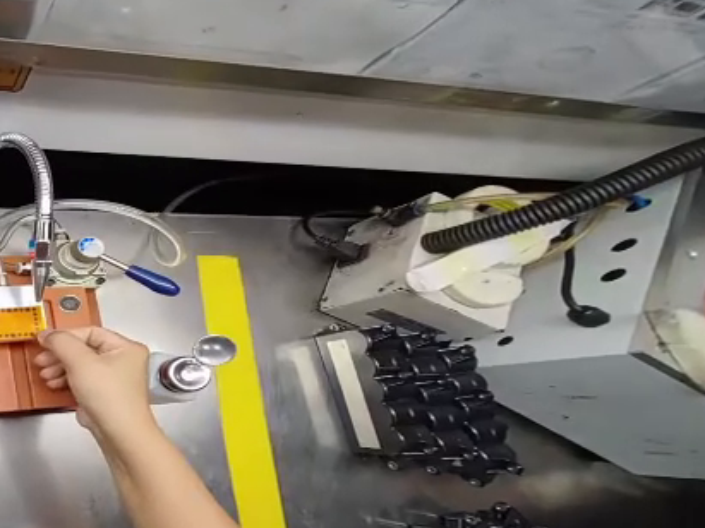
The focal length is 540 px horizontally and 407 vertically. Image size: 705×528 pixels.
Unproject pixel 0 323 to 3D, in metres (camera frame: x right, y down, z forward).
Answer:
(-0.220, 0.045, 0.345)

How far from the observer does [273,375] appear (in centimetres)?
63.8

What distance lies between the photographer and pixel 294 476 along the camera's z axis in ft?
1.943

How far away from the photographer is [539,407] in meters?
0.775

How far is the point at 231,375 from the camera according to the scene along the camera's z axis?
1.945 ft

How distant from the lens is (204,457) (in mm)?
547

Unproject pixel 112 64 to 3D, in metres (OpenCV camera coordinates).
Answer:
(-0.127, -0.164, 0.344)

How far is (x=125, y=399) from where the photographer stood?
1.096 feet

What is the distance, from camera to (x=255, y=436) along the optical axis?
0.581 metres

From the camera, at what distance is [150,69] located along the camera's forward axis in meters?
0.361

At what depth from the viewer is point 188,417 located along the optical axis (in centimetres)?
55.7
